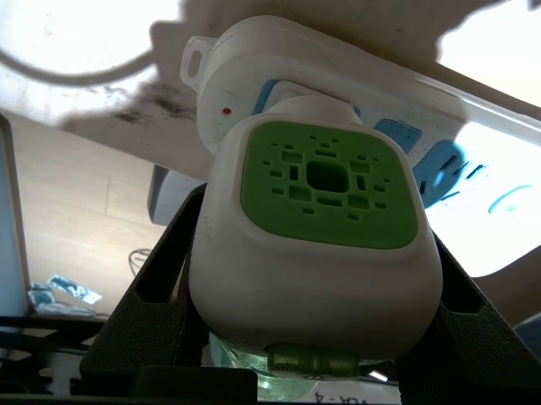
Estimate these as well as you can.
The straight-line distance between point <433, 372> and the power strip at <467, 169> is 105 mm.
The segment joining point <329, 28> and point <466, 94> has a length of 61 mm.
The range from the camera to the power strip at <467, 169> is 159 mm.
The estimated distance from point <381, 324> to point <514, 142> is 117 mm.
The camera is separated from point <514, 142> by 147 mm.
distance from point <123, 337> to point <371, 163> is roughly 67 mm
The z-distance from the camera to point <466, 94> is 148 mm.
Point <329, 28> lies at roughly 137 mm from the camera.
